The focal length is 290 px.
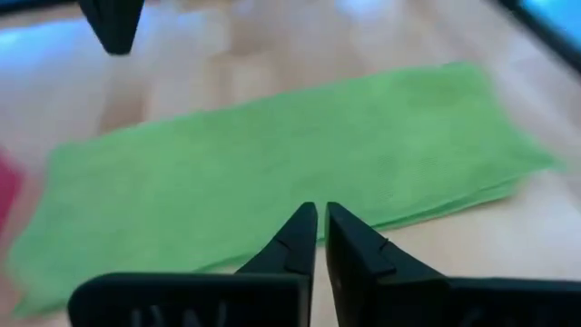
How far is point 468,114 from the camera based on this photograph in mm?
273

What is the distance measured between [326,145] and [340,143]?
13 millimetres

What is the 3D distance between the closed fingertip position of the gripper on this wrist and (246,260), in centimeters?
12.2

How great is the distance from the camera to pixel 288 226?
0.268 feet

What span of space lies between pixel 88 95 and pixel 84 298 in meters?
0.37

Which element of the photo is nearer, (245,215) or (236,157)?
(245,215)

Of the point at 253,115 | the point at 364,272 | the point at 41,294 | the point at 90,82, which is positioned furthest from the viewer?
the point at 90,82

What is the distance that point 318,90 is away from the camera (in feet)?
1.00

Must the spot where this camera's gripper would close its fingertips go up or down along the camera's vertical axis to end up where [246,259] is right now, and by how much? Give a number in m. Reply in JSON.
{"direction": "down", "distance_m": 0.049}

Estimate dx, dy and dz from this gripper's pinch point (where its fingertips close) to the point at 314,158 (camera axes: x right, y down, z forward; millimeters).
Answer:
(9, -26, 148)

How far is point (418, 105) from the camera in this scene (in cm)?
28.3

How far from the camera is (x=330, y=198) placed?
23.5cm

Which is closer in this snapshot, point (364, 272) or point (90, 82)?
point (364, 272)

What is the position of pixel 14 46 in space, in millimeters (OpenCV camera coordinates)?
(-373, -160, 390)

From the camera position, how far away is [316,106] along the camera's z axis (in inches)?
11.50

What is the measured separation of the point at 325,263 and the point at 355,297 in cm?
14.5

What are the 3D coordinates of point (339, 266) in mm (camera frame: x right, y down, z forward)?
(13, 27, 80)

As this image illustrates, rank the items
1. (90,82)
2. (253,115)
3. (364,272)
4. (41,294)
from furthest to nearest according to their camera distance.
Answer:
1. (90,82)
2. (253,115)
3. (41,294)
4. (364,272)

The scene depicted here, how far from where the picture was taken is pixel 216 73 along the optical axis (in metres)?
0.33

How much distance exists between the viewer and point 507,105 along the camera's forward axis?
275 mm

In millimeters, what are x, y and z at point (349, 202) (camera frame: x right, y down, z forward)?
(44, 28, 232)

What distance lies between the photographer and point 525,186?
9.02 inches

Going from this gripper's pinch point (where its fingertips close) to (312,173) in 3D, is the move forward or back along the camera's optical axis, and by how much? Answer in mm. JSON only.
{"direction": "forward", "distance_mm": 139}

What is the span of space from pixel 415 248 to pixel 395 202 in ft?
0.12

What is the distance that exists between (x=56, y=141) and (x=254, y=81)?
20.8cm

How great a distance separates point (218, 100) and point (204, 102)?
0.047ft

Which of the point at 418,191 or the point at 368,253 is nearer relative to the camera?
the point at 368,253
